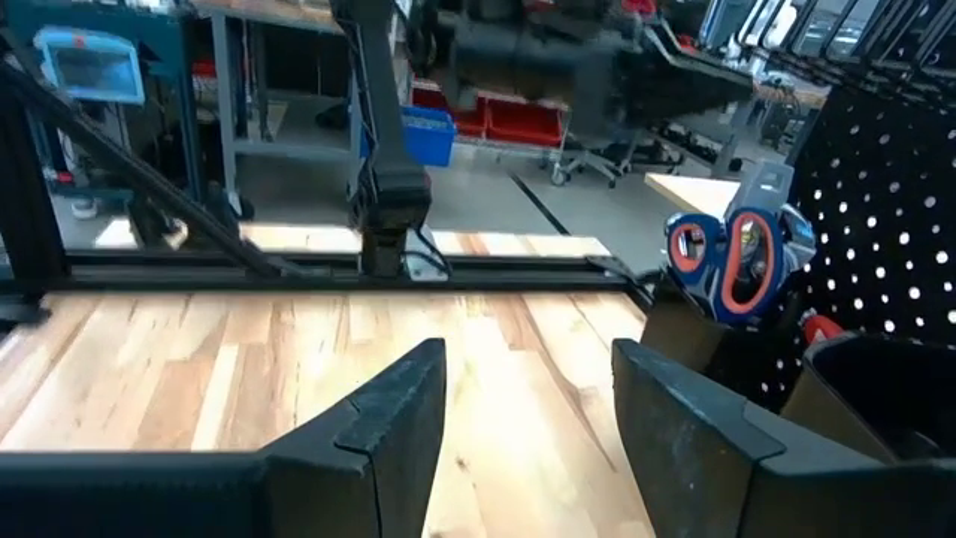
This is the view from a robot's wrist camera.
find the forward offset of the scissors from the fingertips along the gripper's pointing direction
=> 27.1 cm
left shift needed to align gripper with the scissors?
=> no
